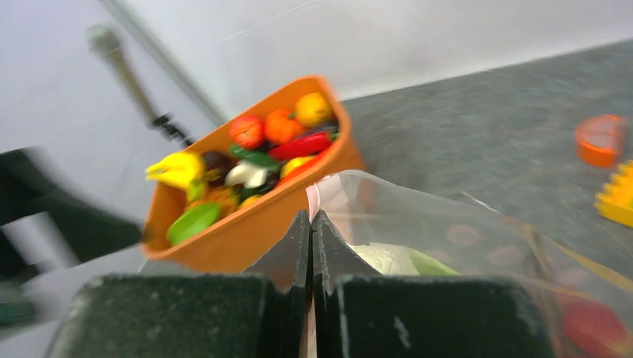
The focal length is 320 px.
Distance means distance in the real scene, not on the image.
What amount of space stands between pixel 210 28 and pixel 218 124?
1.114ft

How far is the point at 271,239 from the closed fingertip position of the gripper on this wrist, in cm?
35.7

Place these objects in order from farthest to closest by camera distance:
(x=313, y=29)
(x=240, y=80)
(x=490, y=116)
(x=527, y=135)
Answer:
(x=240, y=80), (x=313, y=29), (x=490, y=116), (x=527, y=135)

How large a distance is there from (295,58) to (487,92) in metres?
0.440

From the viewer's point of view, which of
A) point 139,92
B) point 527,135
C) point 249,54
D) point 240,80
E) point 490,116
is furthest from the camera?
point 240,80

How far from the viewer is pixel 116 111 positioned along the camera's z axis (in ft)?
2.692

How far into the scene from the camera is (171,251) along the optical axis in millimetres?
458

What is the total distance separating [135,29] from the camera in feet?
2.800

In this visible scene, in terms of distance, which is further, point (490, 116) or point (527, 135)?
point (490, 116)

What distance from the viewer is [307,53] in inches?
30.17

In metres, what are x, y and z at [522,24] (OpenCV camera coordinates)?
(0.369, -0.277, 0.569)

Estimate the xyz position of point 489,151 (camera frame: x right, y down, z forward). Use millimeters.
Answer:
(275, -46, 506)

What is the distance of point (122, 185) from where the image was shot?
825 millimetres

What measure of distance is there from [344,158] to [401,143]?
0.212m

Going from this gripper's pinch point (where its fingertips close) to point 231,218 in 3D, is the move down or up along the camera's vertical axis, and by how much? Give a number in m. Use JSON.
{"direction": "down", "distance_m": 0.035}

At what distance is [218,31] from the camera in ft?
2.631

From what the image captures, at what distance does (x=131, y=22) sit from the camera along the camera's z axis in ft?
2.770

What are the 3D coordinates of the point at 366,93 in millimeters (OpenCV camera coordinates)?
(125, -208, 773)

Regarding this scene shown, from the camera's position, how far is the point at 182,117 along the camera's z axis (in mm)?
973

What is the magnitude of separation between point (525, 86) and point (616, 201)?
0.886 feet

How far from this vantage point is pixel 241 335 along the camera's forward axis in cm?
3.0

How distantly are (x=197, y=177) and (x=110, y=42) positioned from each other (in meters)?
0.258

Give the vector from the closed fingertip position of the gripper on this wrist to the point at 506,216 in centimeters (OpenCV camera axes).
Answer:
(25.8, 3.2, 27.9)

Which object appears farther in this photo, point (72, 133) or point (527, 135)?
point (72, 133)

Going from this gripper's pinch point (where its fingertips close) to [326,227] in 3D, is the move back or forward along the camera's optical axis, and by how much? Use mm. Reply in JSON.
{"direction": "back", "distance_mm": 32}

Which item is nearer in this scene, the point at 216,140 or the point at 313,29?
the point at 216,140

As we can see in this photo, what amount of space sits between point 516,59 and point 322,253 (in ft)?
2.250
